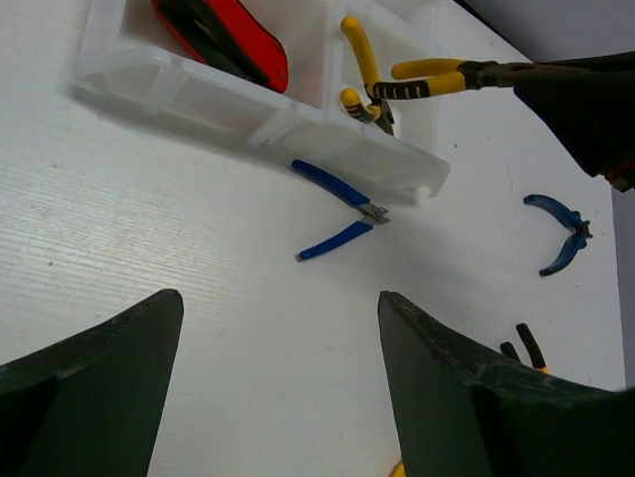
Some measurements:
1. does the camera sit more than 0.5 meters from point <104, 39>
nope
2. For the log: distance between point <104, 39> and point <196, 131>?
0.095 meters
3. What is the true 3D distance from point <261, 469> to point <626, 97>?
0.356 meters
4. What's the additional depth of point <196, 131> compared with point <626, 97>?
0.099 meters
5. Tell me which of point <146, 293> and point <360, 120> sits nearer to the lens.
point <146, 293>
6. Please determine how far apart point <218, 326> and point <146, 293> are.
0.061 meters
7. What depth would a depth sensor at the camera report for point <261, 469>?
0.344 meters
